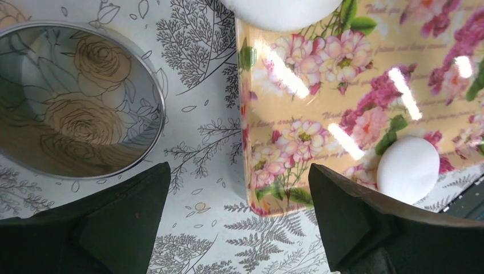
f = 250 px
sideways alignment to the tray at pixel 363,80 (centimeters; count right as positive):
8.6
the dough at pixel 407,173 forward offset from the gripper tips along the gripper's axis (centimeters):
2.8
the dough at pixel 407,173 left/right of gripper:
right
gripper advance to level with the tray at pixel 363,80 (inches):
2.3
